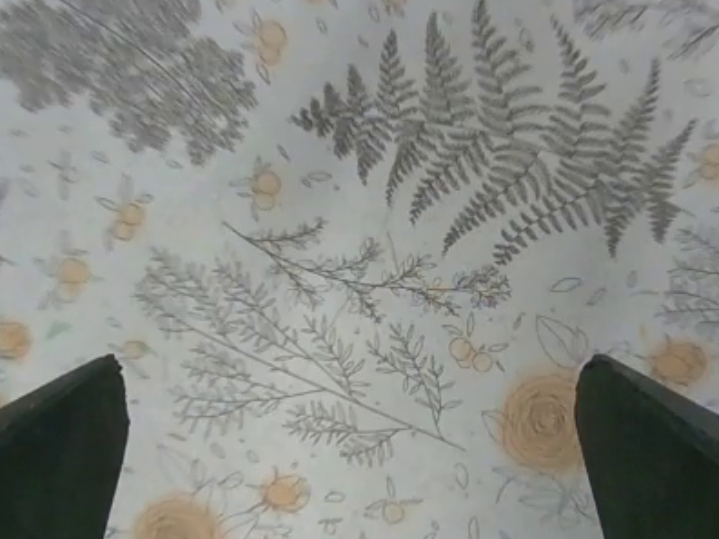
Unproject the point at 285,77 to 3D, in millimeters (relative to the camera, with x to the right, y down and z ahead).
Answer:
(-30, -79, 322)

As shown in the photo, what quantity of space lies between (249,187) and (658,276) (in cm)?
17.0

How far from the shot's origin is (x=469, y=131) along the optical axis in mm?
316

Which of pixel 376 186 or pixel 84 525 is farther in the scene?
pixel 376 186

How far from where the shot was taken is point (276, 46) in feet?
1.052

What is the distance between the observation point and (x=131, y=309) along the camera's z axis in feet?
1.110

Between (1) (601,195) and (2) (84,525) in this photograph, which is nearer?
(2) (84,525)

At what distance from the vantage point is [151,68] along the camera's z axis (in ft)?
1.073

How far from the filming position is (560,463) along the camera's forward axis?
0.325 metres

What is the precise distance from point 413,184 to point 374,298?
50 millimetres

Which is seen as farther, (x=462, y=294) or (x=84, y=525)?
(x=462, y=294)

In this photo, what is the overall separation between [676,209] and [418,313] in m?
0.110

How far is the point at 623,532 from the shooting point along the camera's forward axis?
124mm

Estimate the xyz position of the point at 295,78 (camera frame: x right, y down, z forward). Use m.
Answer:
(-0.026, -0.078, 0.321)

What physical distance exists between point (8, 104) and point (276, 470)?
196 millimetres

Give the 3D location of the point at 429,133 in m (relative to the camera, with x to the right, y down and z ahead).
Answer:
(0.028, -0.055, 0.318)

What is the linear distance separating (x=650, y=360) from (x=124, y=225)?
22.6 cm

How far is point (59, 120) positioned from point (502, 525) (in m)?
0.255

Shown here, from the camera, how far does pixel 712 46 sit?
0.303 m

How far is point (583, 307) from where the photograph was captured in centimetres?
31.8

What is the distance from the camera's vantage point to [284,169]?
32.5cm
